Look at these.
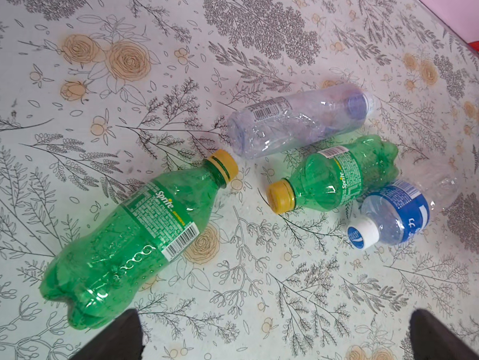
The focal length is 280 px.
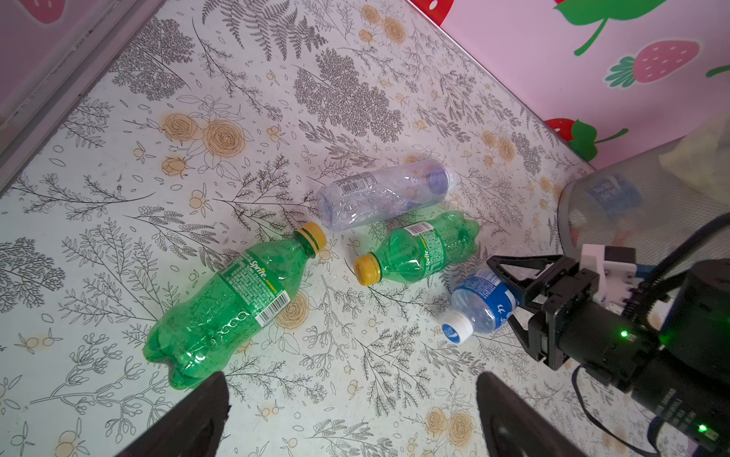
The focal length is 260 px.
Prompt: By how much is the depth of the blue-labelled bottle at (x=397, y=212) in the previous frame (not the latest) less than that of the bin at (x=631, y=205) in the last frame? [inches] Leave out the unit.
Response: 3.2

